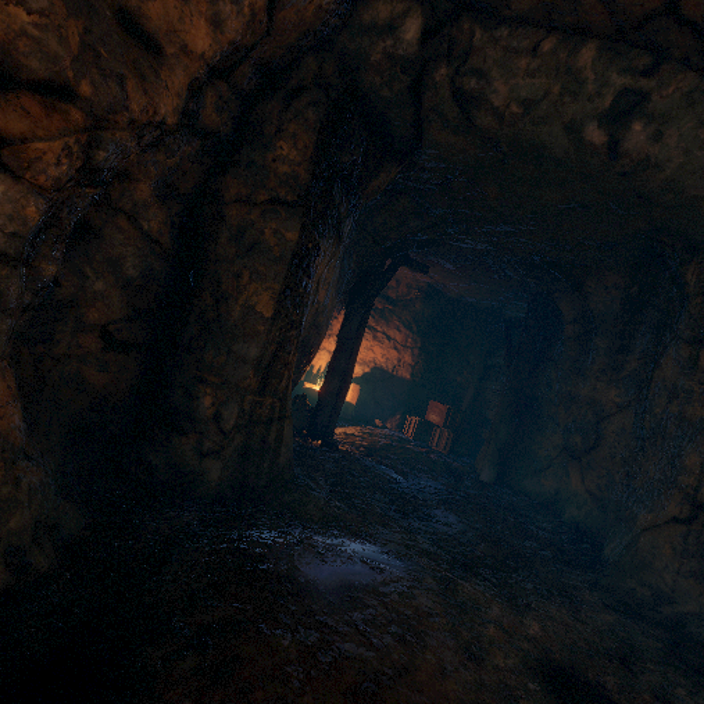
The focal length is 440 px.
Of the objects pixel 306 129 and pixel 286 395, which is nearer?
pixel 306 129

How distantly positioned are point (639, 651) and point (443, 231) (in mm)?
6287

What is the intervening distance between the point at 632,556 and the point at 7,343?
6.43 meters

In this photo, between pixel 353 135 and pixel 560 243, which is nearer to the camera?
pixel 353 135

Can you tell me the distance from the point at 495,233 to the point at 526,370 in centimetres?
401

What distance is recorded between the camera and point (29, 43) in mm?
2260

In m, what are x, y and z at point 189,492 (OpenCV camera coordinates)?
(-1.60, 1.38, 4.39)

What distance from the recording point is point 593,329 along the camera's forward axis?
8342 millimetres

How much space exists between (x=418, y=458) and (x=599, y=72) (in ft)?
25.3

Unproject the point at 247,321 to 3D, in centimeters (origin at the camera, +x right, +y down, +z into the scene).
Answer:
(-104, -31, 444)

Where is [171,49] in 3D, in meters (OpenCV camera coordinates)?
(-1.32, -2.22, 3.27)

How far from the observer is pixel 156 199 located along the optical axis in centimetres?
415

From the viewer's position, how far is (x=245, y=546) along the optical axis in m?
3.31

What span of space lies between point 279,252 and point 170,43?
1.86m

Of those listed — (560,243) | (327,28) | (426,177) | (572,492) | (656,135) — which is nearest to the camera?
(327,28)

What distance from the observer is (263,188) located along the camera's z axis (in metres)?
4.44

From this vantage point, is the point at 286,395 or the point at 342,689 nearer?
the point at 342,689

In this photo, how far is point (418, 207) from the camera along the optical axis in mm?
7384

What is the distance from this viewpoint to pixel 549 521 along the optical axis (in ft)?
26.9

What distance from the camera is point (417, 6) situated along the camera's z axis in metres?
4.21

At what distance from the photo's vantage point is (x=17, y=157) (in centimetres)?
239

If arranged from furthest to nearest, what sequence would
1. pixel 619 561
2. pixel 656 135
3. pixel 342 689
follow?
pixel 619 561, pixel 656 135, pixel 342 689

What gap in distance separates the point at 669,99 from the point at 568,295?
15.4 feet
